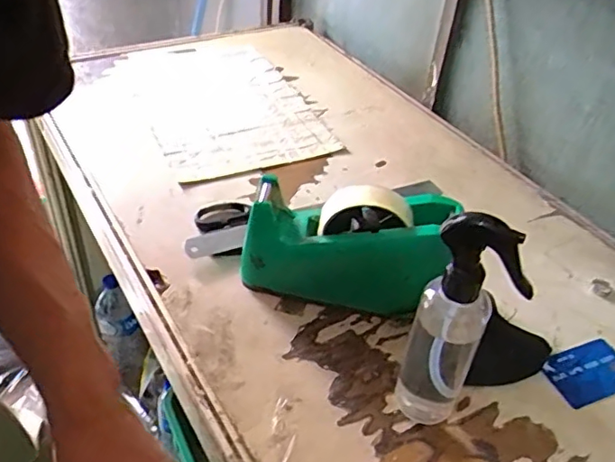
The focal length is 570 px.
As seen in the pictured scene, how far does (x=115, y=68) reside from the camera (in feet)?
2.855

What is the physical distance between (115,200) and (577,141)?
0.559 m

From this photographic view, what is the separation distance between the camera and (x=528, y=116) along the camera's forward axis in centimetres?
83.2

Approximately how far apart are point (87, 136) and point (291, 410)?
1.530ft

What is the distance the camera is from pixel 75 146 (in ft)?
2.342

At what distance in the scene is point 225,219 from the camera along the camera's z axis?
61.4cm

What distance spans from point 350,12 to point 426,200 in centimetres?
64.2

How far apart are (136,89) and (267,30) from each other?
1.158 feet

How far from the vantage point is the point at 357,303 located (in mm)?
535

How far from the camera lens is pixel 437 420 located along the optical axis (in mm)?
462

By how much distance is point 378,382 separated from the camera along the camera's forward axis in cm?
48.9

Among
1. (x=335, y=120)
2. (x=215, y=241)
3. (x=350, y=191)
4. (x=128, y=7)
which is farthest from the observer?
(x=128, y=7)

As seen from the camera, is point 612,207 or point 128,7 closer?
point 612,207

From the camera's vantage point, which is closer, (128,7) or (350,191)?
(350,191)

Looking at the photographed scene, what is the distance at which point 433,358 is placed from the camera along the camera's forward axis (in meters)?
0.415

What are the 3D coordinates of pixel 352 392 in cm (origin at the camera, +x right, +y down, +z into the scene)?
(3.8, 13.6, 48.1)

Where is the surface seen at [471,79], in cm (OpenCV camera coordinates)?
(25.0, -23.1, 86.9)

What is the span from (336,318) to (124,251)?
0.755ft

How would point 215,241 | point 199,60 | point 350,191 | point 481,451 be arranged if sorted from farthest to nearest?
point 199,60 → point 215,241 → point 350,191 → point 481,451

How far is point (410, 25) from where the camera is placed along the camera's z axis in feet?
3.129

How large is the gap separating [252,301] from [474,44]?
53.5 cm

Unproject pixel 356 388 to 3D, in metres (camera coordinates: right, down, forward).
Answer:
(0.042, 0.134, 0.484)

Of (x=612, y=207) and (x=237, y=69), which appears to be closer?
(x=612, y=207)
